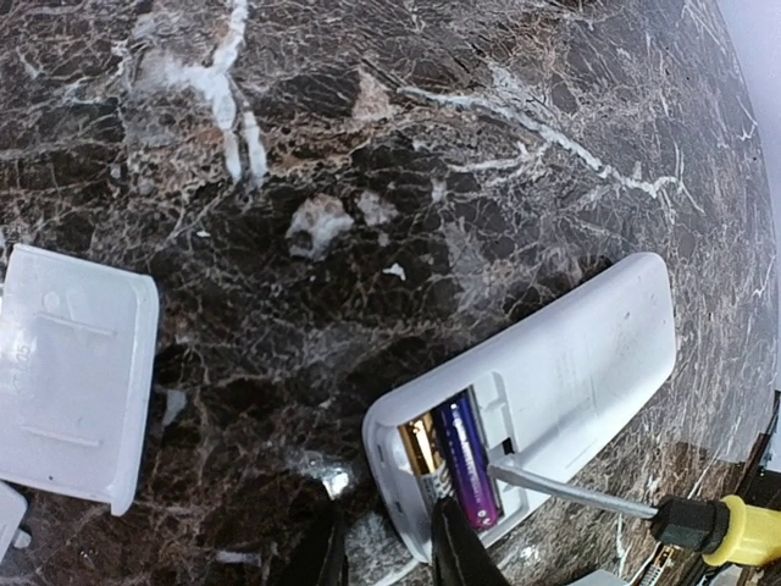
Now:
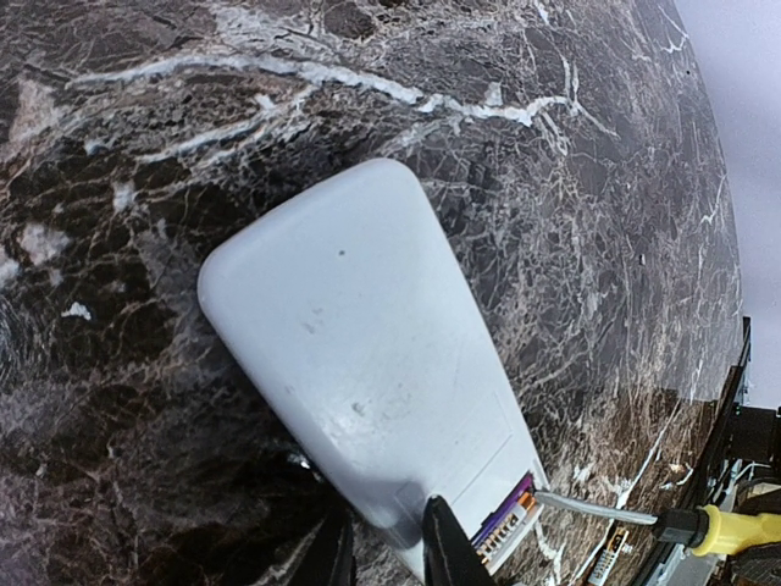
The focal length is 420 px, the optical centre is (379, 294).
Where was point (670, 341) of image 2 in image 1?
[721, 391]
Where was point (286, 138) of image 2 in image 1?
[533, 179]
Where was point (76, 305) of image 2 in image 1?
[395, 266]
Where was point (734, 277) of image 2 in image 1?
[772, 350]
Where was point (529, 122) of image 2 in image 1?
[654, 195]
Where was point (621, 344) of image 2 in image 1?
[690, 383]
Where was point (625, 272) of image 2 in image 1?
[699, 324]
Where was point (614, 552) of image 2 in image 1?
[660, 567]
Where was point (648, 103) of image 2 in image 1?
[725, 186]
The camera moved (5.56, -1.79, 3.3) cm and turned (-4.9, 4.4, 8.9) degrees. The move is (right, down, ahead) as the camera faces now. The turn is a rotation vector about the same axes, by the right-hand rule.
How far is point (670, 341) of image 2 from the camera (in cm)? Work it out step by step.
Same point in image 1: (721, 391)
Lens distortion: too large to triangulate
Depth: about 22.9 cm
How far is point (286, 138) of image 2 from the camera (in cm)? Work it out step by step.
Same point in image 1: (533, 179)
Lens distortion: too large to triangulate
Depth: about 9.3 cm
